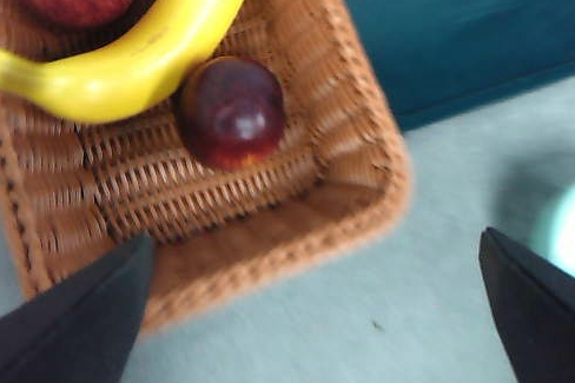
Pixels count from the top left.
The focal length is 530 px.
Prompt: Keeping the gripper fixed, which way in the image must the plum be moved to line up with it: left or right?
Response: right

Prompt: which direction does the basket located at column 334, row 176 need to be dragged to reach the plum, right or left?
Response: left

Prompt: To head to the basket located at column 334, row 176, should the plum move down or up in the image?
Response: down

